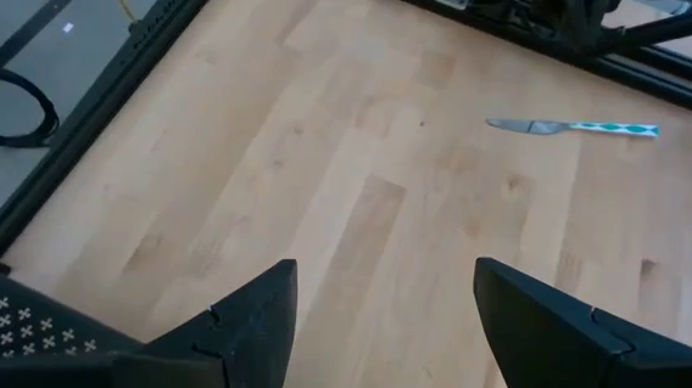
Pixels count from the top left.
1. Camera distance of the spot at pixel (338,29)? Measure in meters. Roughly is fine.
0.55 m.
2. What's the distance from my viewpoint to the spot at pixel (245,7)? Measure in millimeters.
546 mm.
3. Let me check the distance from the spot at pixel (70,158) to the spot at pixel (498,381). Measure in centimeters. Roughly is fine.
50 cm.
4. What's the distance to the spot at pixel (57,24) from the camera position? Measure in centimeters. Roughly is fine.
159 cm.
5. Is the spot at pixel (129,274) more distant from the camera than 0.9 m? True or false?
False.
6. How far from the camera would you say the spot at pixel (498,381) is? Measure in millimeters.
382 mm.
